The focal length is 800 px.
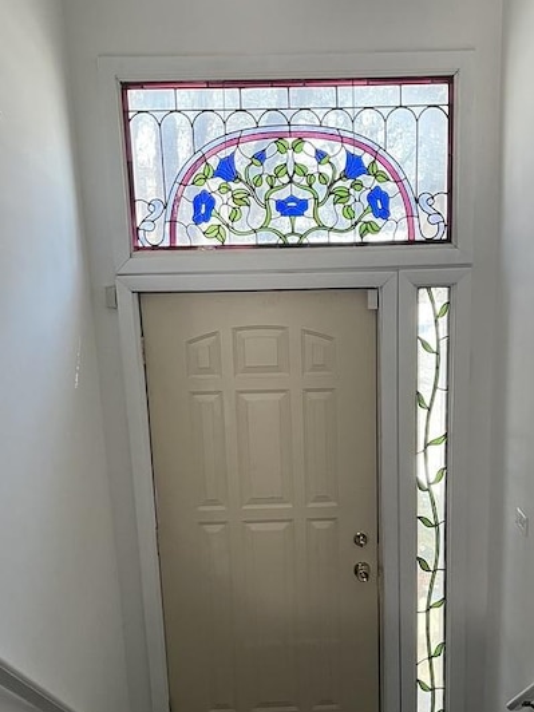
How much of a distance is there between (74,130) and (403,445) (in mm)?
1647

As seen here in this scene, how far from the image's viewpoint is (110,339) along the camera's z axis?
10.1ft

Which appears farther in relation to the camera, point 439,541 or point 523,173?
point 439,541

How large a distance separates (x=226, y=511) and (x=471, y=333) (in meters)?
1.20

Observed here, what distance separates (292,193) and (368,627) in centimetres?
179

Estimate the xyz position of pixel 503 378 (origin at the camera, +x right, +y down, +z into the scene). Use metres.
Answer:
(0.87, 0.08, 2.89)

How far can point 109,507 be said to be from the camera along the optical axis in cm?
315

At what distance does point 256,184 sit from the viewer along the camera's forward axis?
2.99 metres

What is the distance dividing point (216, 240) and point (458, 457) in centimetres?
124

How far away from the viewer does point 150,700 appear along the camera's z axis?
3333mm

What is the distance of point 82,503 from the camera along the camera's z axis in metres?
2.79

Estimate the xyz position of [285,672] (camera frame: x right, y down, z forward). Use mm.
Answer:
(78, 1366, 3350)

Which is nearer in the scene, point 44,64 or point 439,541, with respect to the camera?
point 44,64

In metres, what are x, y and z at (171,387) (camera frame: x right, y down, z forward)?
(-0.37, 0.13, 3.15)

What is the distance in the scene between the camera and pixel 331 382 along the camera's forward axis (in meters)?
3.13

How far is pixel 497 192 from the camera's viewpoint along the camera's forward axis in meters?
2.93

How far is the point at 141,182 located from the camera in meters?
3.03

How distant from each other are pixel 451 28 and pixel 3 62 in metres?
1.49

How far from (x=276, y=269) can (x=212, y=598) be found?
139 cm

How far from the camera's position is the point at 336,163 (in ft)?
9.79
